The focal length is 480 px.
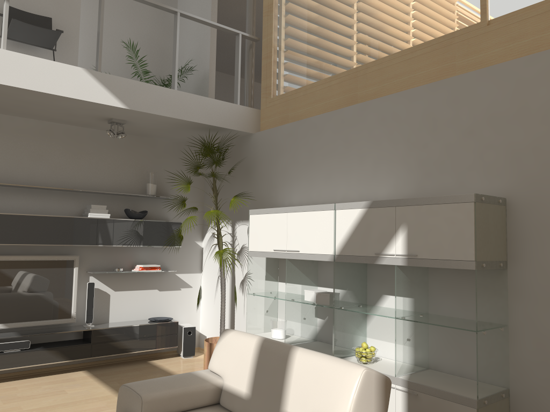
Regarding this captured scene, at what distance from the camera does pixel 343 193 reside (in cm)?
439

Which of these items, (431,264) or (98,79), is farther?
(98,79)

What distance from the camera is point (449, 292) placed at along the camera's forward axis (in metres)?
3.50

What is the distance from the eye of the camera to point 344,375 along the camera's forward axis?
2278 millimetres

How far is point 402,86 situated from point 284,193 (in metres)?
1.66

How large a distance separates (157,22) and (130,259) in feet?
12.4

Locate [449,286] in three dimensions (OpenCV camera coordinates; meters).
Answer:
(1.28, 0.59, 3.50)

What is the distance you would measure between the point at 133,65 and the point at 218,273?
10.0 ft

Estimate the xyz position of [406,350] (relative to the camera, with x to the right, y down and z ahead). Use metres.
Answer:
(0.95, 1.04, 3.43)

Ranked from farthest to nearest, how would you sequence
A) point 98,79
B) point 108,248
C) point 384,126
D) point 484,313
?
point 108,248 > point 98,79 > point 384,126 > point 484,313

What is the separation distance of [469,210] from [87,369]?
171 inches

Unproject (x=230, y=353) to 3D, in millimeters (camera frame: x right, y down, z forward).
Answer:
(-276, 922, 2969)

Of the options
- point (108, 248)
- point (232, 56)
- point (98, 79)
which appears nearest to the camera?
point (98, 79)

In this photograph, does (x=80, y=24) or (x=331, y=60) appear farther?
(x=80, y=24)

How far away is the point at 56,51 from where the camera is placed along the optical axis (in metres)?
5.31

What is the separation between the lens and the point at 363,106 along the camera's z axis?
4.27 metres

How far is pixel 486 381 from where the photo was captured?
2941 mm

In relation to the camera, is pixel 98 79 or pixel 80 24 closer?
pixel 98 79

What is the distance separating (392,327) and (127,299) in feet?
10.7

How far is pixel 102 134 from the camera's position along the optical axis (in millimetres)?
5578

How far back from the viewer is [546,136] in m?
3.04

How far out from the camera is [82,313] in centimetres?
535

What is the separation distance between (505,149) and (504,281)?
2.92 feet
